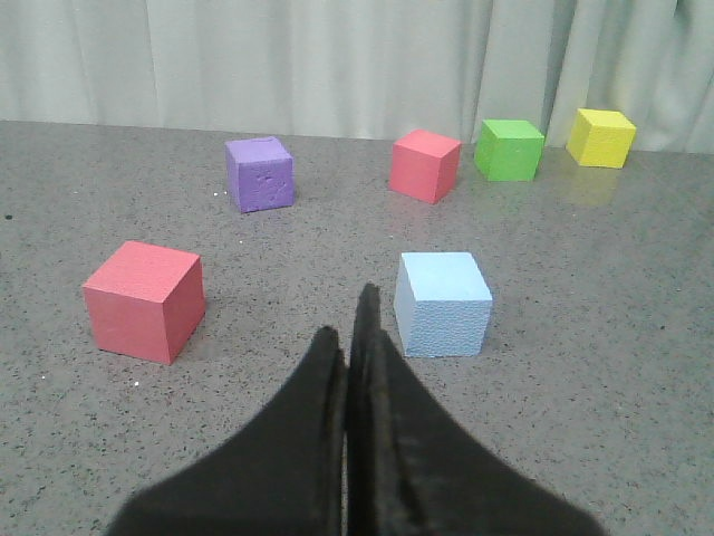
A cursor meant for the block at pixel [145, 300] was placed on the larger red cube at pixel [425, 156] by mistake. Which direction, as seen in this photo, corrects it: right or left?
left
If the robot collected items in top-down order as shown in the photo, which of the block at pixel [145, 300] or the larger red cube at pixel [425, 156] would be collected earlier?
the larger red cube
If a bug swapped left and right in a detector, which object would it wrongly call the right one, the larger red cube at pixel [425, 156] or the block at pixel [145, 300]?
the block
